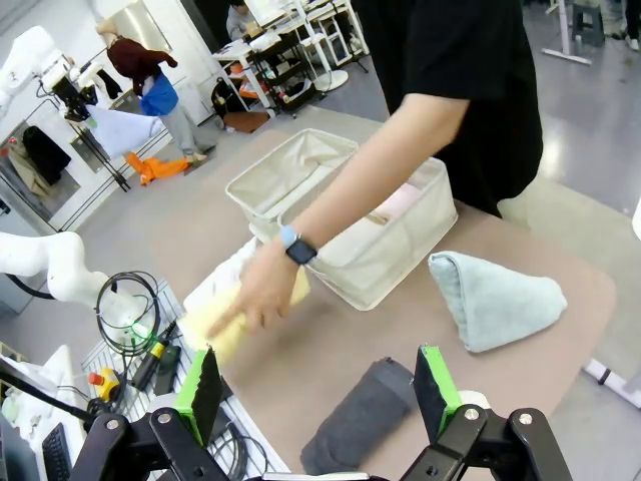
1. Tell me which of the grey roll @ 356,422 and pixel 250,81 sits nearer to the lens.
Should be the grey roll @ 356,422.
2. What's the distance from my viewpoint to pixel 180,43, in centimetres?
Depth: 355.7 centimetres.
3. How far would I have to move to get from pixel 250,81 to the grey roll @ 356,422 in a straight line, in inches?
The distance is about 127.9 inches.
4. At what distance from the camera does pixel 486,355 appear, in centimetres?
I'd say 51.6 centimetres.
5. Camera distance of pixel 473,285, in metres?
Estimated at 0.433 metres.
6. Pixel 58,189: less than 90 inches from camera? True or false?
False.
